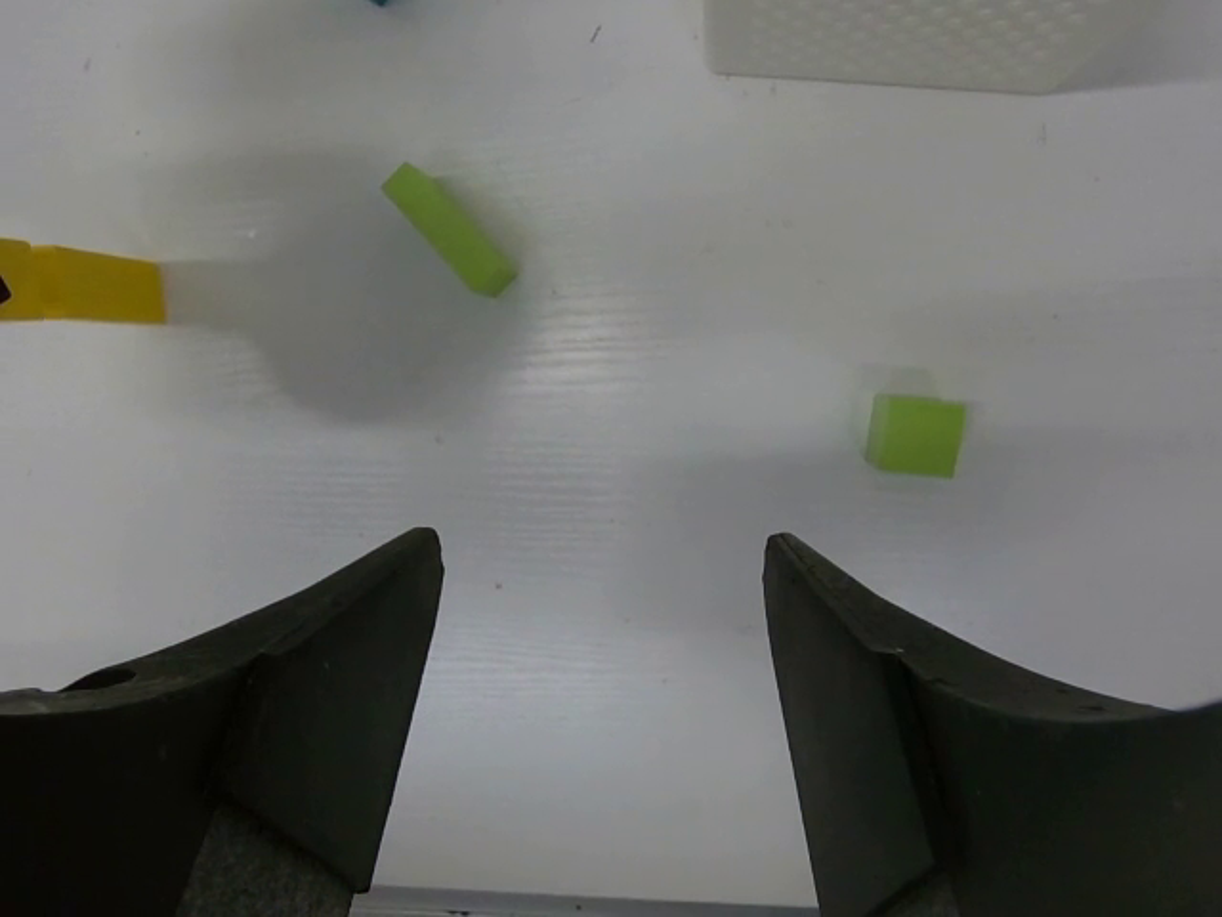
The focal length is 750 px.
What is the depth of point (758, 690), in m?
0.293
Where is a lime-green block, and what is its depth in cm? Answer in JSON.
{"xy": [413, 191], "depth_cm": 25.9}
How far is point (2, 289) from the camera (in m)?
0.228
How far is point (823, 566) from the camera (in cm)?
12.0
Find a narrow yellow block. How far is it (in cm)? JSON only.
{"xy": [86, 285], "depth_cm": 26.2}
